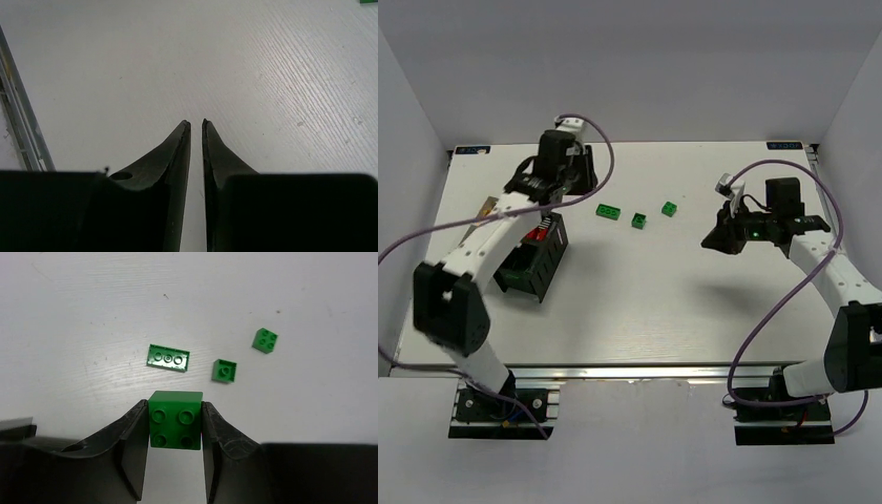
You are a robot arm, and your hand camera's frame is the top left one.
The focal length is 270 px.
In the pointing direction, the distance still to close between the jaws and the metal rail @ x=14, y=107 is 14.8 cm.
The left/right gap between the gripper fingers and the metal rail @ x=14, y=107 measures 27.1 cm to the left.
